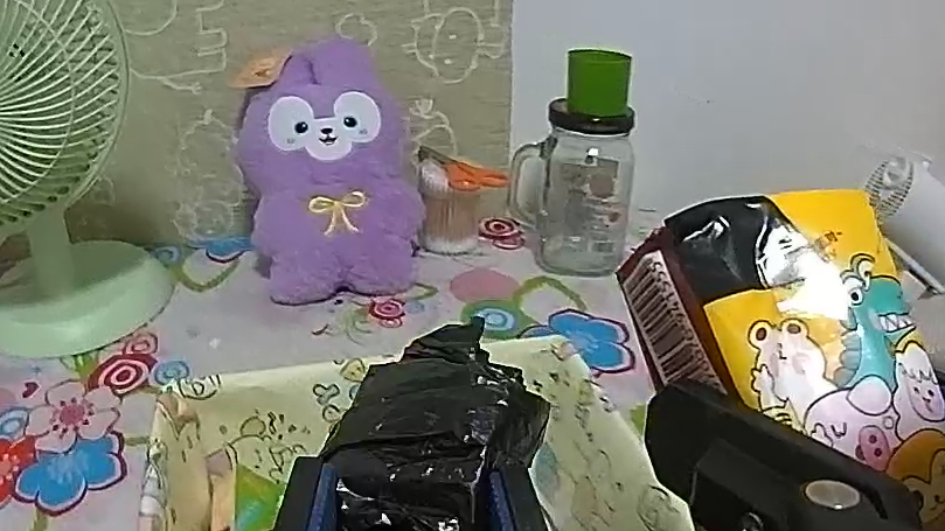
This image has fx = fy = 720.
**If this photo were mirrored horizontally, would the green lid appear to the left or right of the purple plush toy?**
Left

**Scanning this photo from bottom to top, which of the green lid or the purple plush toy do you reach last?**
The green lid

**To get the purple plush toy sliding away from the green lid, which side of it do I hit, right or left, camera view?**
Right

